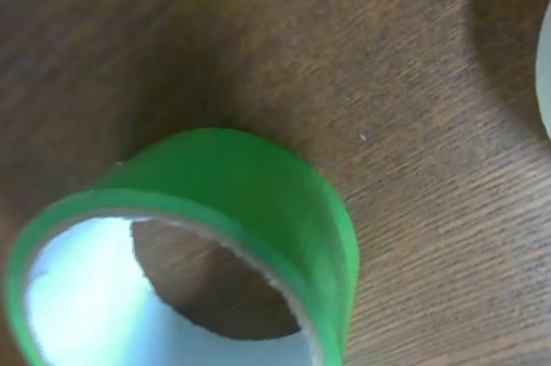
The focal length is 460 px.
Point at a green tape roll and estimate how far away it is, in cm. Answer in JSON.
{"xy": [213, 182], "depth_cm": 11.0}
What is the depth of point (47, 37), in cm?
13.8
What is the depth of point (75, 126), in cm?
14.9
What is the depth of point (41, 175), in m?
0.16
